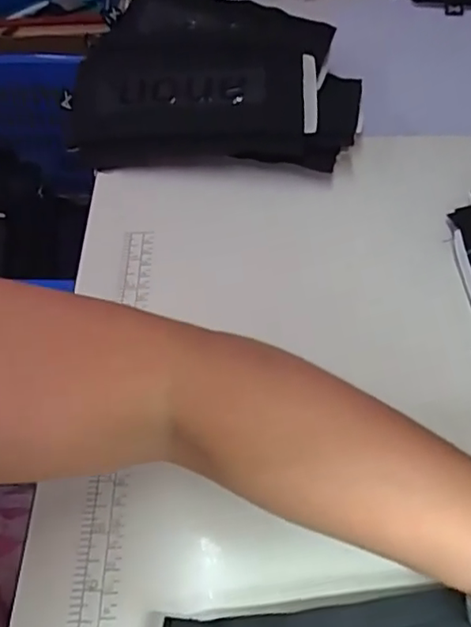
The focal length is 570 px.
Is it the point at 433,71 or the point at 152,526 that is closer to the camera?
the point at 152,526

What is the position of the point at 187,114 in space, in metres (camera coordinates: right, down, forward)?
(-0.039, -0.162, 0.445)

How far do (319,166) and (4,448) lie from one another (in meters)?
0.315

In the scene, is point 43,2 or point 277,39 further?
point 43,2

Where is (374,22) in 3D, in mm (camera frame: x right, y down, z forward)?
(171, -355, 661)

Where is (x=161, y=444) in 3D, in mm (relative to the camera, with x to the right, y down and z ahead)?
(-32, 55, 248)

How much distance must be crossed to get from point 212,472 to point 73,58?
0.669 metres

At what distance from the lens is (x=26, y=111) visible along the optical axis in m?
0.789

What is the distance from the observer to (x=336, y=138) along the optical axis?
0.440 meters

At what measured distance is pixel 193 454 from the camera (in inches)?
9.90

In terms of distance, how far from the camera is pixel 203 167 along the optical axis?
44.2cm

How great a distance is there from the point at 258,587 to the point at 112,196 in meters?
0.289

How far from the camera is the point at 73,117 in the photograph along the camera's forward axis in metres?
0.470

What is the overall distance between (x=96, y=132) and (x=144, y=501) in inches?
11.31

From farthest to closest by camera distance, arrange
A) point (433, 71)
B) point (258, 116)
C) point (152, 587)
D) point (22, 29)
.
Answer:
point (22, 29) → point (433, 71) → point (258, 116) → point (152, 587)

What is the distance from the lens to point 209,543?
0.304 meters

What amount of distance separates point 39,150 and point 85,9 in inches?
9.05

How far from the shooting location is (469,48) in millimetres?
646

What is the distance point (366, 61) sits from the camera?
0.612 m

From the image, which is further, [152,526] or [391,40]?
[391,40]

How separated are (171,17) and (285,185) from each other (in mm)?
214

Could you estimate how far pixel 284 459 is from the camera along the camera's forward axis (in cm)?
24.6

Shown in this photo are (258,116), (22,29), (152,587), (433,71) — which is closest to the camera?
(152,587)
